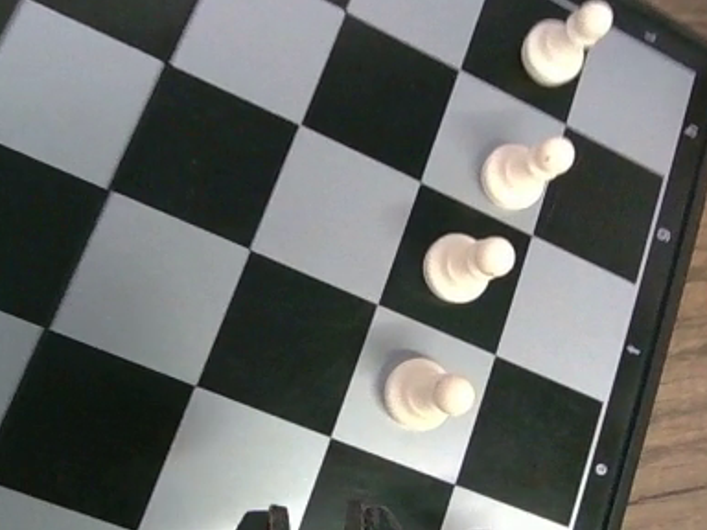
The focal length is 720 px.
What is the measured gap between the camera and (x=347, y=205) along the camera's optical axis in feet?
0.545

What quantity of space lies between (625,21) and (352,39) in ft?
0.260

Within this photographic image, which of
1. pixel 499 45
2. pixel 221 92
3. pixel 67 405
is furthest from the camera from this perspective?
pixel 499 45

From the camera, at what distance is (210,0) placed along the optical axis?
0.164m

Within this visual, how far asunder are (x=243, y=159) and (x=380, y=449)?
0.071 metres

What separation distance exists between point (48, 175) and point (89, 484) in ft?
0.209

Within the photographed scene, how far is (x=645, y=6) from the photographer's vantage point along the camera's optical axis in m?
0.203

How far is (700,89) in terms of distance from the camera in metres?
0.204

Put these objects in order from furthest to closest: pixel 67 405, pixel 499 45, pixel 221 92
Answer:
pixel 499 45 > pixel 221 92 > pixel 67 405

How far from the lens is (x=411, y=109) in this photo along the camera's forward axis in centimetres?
17.5

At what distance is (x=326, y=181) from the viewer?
0.543 ft

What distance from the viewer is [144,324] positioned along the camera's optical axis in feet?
0.485

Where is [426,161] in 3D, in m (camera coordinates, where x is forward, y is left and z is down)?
(0.174, -0.017, -0.025)

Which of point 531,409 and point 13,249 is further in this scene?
point 531,409

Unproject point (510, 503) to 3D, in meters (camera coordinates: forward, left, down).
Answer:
(0.168, -0.036, 0.055)

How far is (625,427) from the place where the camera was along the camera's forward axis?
180 millimetres

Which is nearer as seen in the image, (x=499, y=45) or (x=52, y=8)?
(x=52, y=8)

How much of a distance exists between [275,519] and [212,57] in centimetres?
11.1

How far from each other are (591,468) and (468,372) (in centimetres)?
4.0

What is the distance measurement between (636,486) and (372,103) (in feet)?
0.411

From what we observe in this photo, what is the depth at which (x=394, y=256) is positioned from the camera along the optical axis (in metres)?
0.168

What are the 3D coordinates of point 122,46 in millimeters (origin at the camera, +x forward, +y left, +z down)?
(156, 50, -47)
